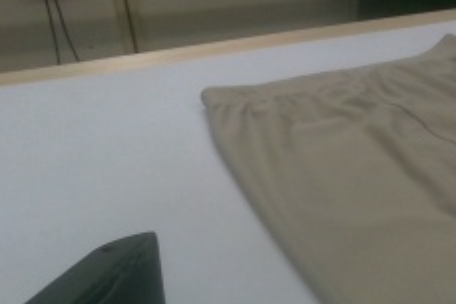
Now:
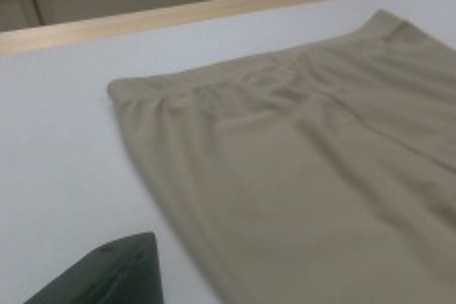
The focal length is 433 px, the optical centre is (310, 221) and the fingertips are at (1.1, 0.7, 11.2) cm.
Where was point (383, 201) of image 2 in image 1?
[445, 195]
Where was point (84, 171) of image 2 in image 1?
[179, 159]
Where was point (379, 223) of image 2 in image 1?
[441, 213]
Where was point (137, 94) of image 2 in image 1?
[225, 99]
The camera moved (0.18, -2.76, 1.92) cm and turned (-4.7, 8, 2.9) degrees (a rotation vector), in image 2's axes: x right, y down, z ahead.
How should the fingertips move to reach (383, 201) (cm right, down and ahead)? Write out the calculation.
Same point in image 1: (445, 195)
Lens distortion: small
Without the rotation = (445, 195) rotated by (4.7, -8, -2.9) degrees = (380, 155)
Disparity in y = 155 − 201 = -46 px
Pixels from centre = 155 − 221 = -66 px
Depth = (focal length × move down − pixels from centre × move ahead) / disparity = (433 × (-2.76) − (-66) × 1.92) / (-46) = (-1195.08 − (-126.72)) / (-46) = -1068.36 / (-46) = 23.2 cm
Right of the camera = (x − centre x) × depth / focal length = (383 − 310) × 23.2 / 433 = 3.9 cm
Down from the camera = (y − centre y) × depth / focal length = (201 − 221) × 23.2 / 433 = -1.1 cm
From the fingertips = (right, down, depth) − fingertips = (3.9, -1.1, 23.2) − (1.1, 0.7, 11.2) = (2.8, -1.8, 12.0) cm
Between the fingers? no
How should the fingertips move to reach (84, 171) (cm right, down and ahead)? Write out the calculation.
Same point in image 1: (179, 159)
Lens distortion: small
Without the rotation = (179, 159) rotated by (4.7, -8, -2.9) degrees = (103, 127)
Disparity in y = 127 − 171 = -44 px
Pixels from centre = 127 − 221 = -94 px
Depth = (focal length × move down − pixels from centre × move ahead) / disparity = (433 × (-2.76) − (-94) × 1.92) / (-44) = (-1195.08 − (-180.48)) / (-44) = -1014.6 / (-44) = 23.1 cm
Right of the camera = (x − centre x) × depth / focal length = (84 − 310) × 23.1 / 433 = -12.1 cm
Down from the camera = (y − centre y) × depth / focal length = (171 − 221) × 23.1 / 433 = -2.7 cm
From the fingertips = (right, down, depth) − fingertips = (-12.1, -2.7, 23.1) − (1.1, 0.7, 11.2) = (-13.2, -3.4, 11.9) cm
Between the fingers? no
